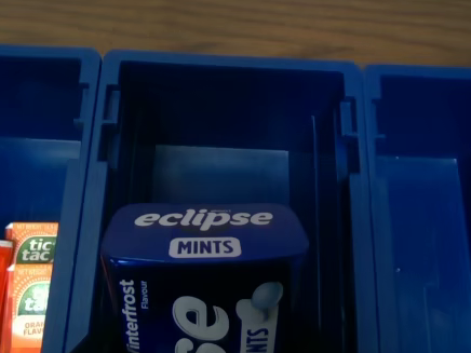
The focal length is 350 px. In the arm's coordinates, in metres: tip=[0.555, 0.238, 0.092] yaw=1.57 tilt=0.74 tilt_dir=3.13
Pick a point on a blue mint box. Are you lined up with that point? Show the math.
Blue mint box: pixel (206, 279)
Spot straight below the gripper: (215, 301)
Gap right in the image ≈ -0.002 m
Gap up in the image ≈ 0.006 m
Image right, in the arm's axes = (cos(yaw), sin(yaw)) = (cos(1.57), sin(1.57)) = (0.001, 1.000)
Image up, in the arm's axes = (-sin(yaw), cos(yaw)) = (-1.000, 0.001)
Move = gap right · image right + gap up · image up = -0.002 · (0.001, 1.000) + 0.006 · (-1.000, 0.001) = (-0.006, -0.002) m
Target = tip + move = (0.555, 0.238) + (-0.006, -0.002) = (0.549, 0.236) m
Distance to move = √((-0.006)² + (-0.002)²) = 0.006 m
Lined up (within 0.02 m)? 0.006 < 0.02, so yes
